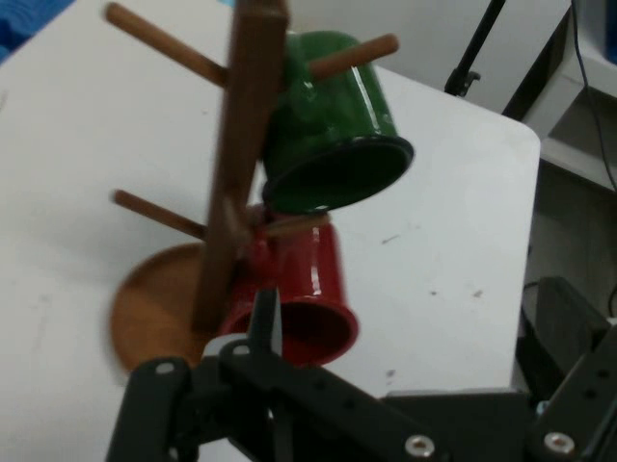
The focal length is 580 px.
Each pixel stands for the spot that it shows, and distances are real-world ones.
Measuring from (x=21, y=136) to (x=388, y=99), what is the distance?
1.316 ft

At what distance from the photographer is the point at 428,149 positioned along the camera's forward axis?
66.8 centimetres

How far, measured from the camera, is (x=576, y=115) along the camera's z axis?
52.65 inches

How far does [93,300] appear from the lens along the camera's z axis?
474 millimetres

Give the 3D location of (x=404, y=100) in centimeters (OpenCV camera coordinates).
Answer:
(11.7, -15.9, 71.4)

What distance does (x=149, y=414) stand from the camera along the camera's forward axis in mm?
115

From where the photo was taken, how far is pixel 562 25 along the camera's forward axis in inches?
48.15

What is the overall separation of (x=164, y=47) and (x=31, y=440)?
29.9cm

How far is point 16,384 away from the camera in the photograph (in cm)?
42.5

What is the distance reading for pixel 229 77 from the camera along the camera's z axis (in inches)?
10.63

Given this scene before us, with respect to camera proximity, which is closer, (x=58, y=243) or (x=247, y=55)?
(x=247, y=55)

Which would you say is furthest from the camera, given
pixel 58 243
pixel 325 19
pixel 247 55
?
pixel 325 19

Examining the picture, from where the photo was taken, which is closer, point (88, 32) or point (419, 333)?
point (419, 333)

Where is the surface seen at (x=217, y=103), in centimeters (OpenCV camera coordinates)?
(-9.9, -13.8, 63.3)

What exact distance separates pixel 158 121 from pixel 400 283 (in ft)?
0.97

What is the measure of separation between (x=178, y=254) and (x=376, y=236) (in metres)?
0.19

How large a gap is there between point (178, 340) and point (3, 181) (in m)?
0.22

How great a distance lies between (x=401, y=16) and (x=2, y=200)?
82.7cm

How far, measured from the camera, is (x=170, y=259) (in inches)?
19.25

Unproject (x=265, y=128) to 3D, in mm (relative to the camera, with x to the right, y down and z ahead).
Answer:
(-22, -52, 299)

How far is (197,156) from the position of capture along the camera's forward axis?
1.916 ft

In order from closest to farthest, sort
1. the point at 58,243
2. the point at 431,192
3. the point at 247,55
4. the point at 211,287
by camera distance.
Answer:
the point at 247,55 < the point at 211,287 < the point at 58,243 < the point at 431,192

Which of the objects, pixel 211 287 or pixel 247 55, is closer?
pixel 247 55
